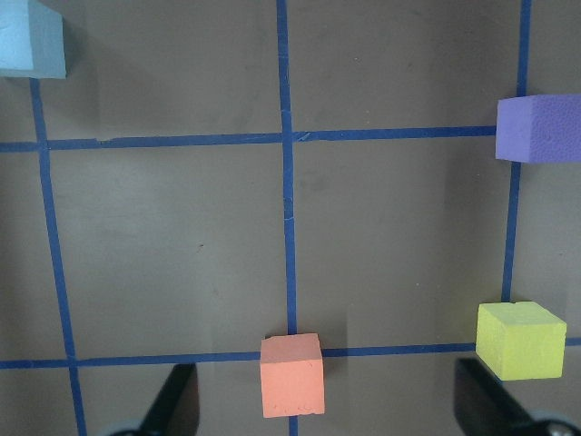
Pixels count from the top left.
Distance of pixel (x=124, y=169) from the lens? 42.8 centimetres.
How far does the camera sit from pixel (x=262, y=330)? 46.5 centimetres.
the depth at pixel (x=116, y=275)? 44.9 centimetres.
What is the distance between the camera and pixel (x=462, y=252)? 45.4 centimetres.
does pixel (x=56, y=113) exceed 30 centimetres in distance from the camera Yes.
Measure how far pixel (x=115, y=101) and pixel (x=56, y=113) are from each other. 6.0 centimetres.
